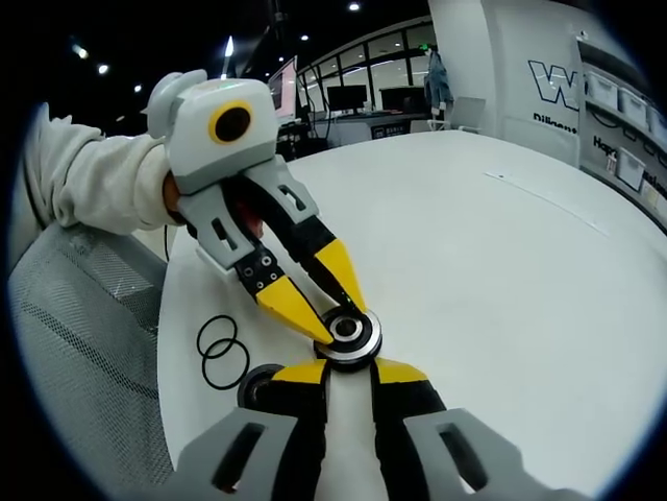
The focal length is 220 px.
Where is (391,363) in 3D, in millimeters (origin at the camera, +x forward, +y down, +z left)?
(99, 53, -23)

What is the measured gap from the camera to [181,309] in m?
0.18

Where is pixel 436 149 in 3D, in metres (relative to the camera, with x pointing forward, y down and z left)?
(0.519, -0.292, -0.253)

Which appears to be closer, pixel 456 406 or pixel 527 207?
pixel 456 406

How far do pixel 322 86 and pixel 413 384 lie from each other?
5.54m

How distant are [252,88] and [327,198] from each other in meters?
0.24

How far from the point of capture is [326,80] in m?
3.98

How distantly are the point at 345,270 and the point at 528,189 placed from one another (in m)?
0.40

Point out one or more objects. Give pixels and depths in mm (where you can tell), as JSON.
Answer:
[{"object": "metal wheel", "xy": [349, 332], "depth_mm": 127}, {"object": "rubber rings", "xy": [220, 354]}]

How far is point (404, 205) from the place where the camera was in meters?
0.28

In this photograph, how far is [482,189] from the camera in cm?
29.6

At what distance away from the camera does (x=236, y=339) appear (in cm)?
15.0

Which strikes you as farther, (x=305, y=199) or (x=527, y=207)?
(x=527, y=207)

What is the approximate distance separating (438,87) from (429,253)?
2399 millimetres

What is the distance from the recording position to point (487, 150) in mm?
508

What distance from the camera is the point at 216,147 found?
3.95 inches

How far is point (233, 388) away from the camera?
0.12 m
